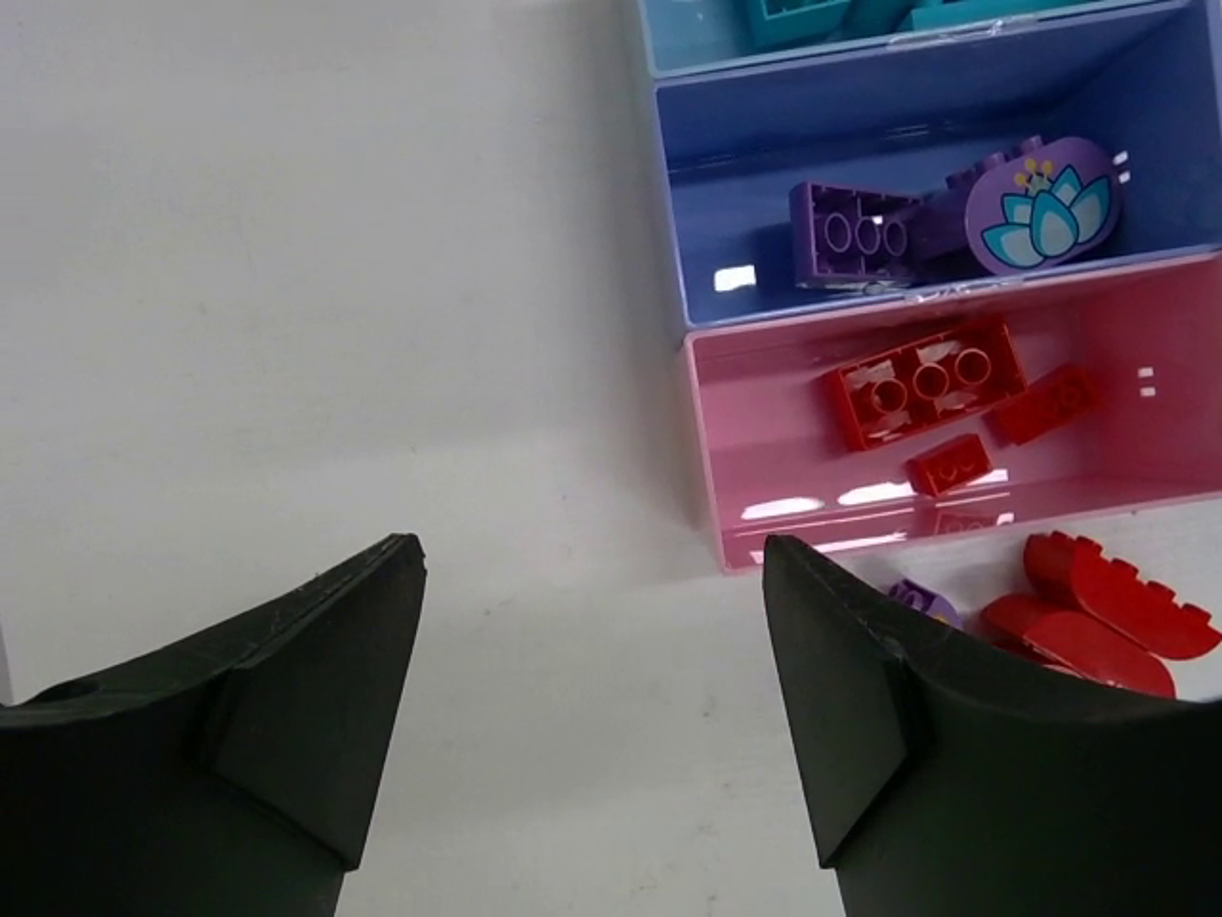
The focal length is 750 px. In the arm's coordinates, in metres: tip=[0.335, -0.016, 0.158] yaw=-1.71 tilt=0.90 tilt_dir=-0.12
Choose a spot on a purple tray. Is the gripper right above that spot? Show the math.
Purple tray: at (737, 172)
Going straight down, the gripper lands at: (608, 512)
Error right in the picture: about 0.050 m
Error up in the picture: about 0.130 m
Picture right, in the arm's axes = (cos(yaw), sin(yaw)) = (cos(-1.71), sin(-1.71)) = (-0.139, -0.990)
Picture up, in the arm's axes = (-sin(yaw), cos(yaw)) = (0.990, -0.139)
Move = error right * picture right + error up * picture up = 0.050 * (-0.139, -0.990) + 0.130 * (0.990, -0.139) = (0.122, -0.068) m
Target = tip + move = (0.335, -0.016) + (0.122, -0.068) = (0.457, -0.084) m
Distance to move = sqrt(0.122^2 + (-0.068)^2) = 0.140 m
Lined up (within 0.02 m)? 0.140 >= 0.02, so no
